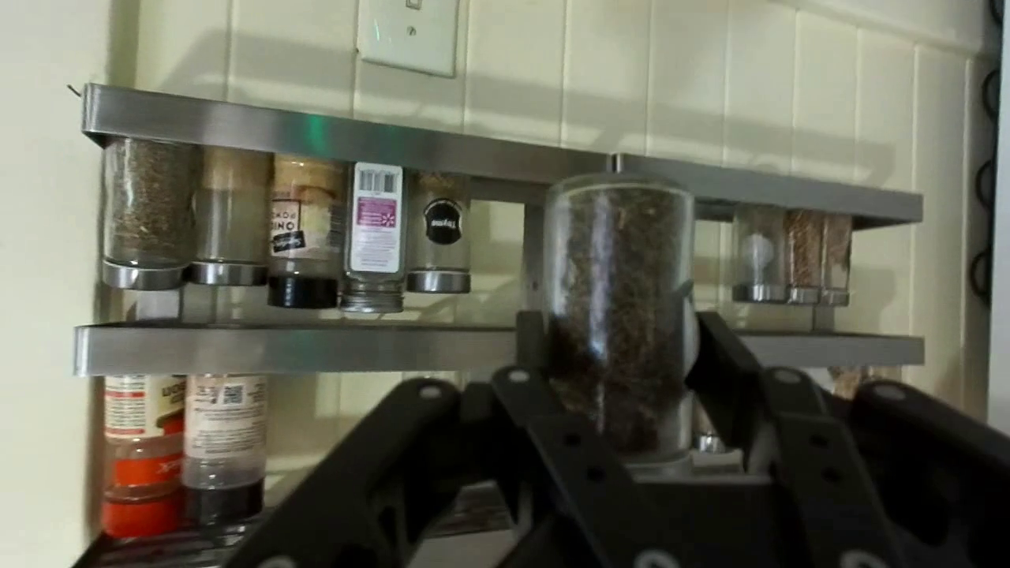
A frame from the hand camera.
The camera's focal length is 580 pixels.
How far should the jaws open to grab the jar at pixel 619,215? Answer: 0.039 m
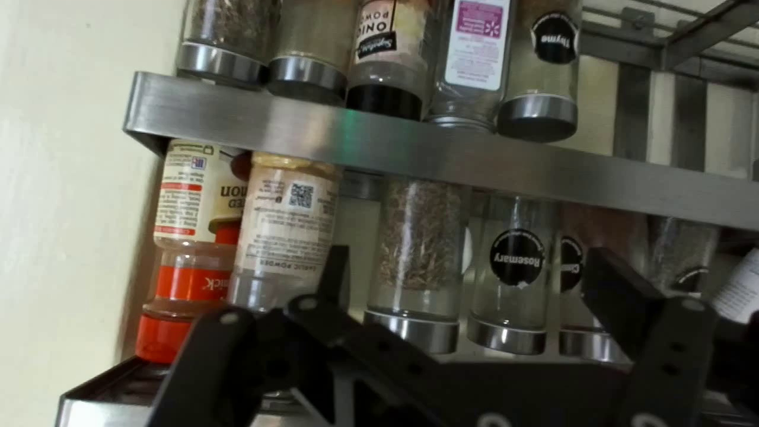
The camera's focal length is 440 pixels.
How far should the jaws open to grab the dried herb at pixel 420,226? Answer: 0.038 m
